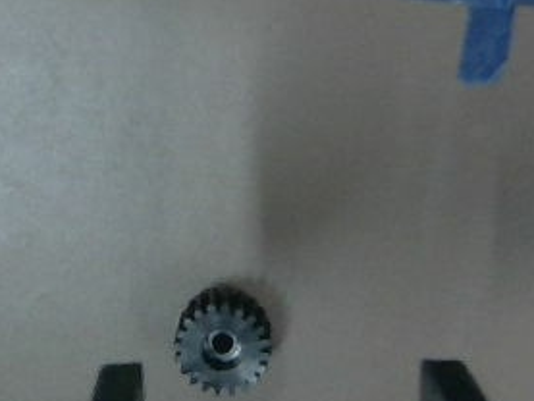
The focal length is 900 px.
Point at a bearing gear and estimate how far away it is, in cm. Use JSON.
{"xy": [224, 342], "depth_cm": 20.3}
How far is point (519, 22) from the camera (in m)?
0.191
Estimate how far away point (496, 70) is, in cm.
19.3
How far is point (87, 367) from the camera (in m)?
0.215
